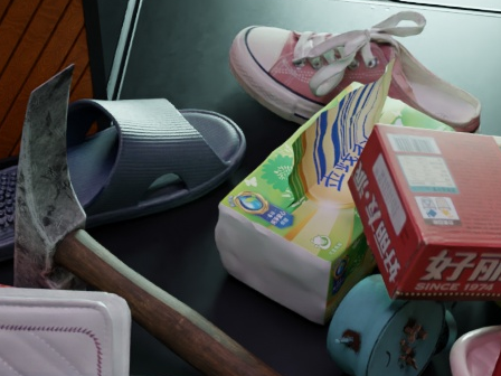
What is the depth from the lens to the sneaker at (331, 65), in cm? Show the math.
Edge pixels: (240, 84), (475, 97)
Real span across the line of sight ≈ 21.0 cm
Apparent span = √((475 − 240)² + (97 − 84)²) = 235 px
Focal length ≈ 1030 px
Distance = focal length × real span / apparent span = 1030 × 21.0 / 235 = 92.0 cm
